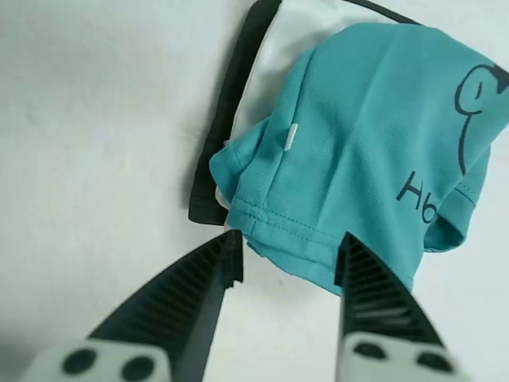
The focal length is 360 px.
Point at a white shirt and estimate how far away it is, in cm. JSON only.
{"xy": [296, 32], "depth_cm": 20.4}
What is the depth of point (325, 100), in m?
0.189
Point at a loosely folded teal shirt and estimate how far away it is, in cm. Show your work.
Position in the image: (366, 135)
Endpoints: (278, 266), (471, 49)
Apparent size = sqrt((471 - 278)^2 + (266 - 49)^2) = 290 px
Real size ≈ 15.6 cm
Depth = focal length * real size / apparent size = 360 * 15.6 / 290 = 19.4 cm
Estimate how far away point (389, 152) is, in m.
0.192
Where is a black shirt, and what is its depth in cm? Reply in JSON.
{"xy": [238, 87], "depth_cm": 23.3}
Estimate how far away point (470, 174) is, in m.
0.215
